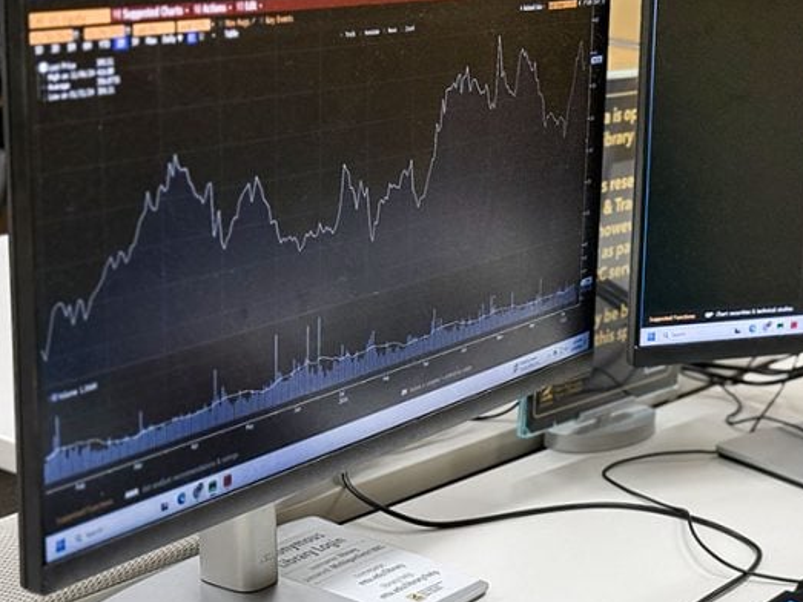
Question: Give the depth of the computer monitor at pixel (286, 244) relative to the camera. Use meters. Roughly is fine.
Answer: 1.56 meters

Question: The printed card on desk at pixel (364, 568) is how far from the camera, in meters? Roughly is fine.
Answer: 1.73 meters

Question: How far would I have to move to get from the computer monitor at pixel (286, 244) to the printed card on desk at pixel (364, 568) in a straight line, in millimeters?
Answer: 288 millimeters

